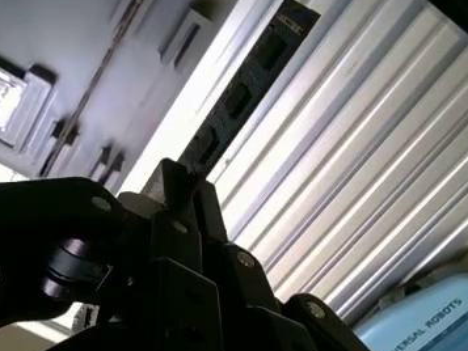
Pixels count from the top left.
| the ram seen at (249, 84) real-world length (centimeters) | 5.3 |
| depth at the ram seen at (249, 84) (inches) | 5.6 |
